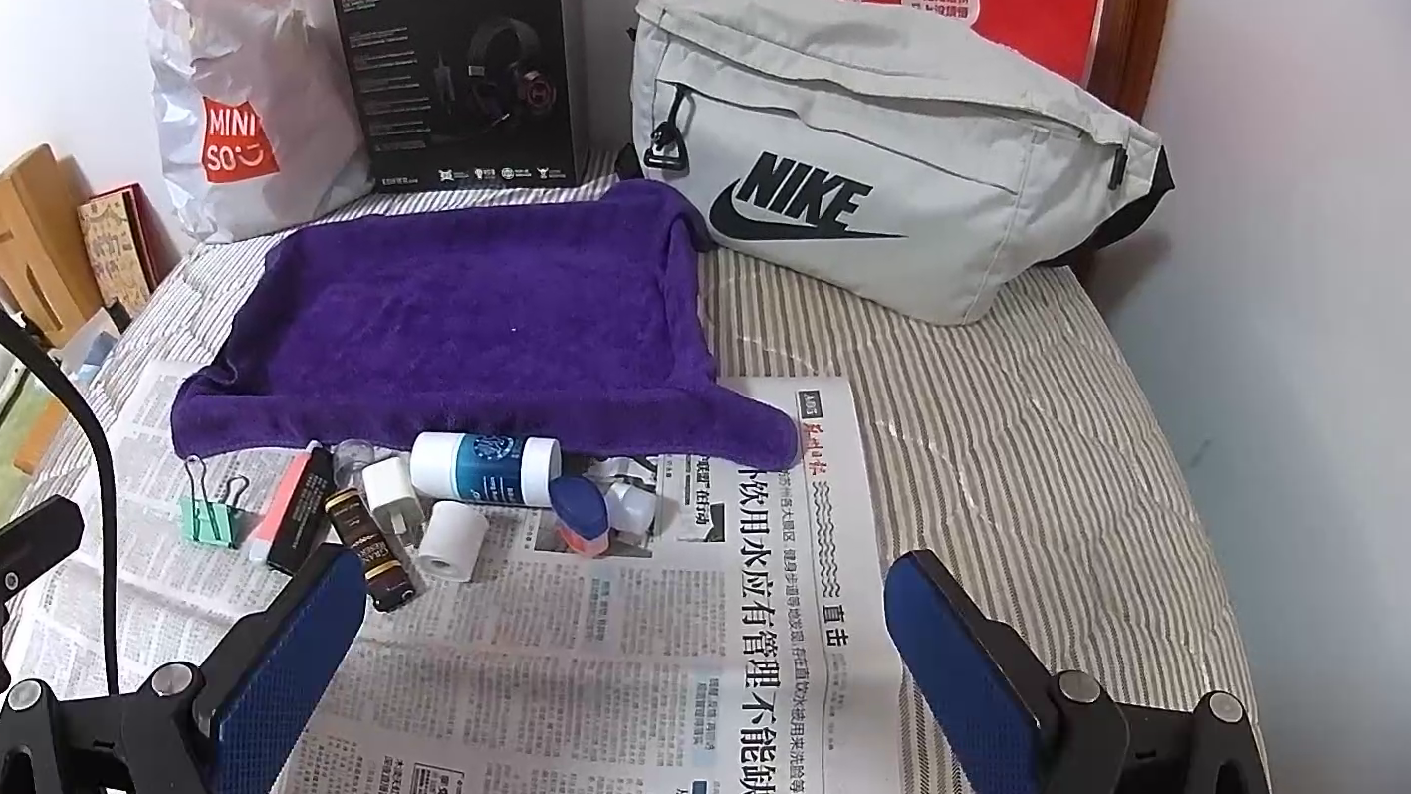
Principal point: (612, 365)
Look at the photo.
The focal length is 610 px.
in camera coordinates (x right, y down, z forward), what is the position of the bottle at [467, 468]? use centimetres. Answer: (-8.1, 4.8, 30.2)
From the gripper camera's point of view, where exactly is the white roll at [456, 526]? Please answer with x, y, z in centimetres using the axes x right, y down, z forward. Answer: (-8.3, 7.4, 28.4)
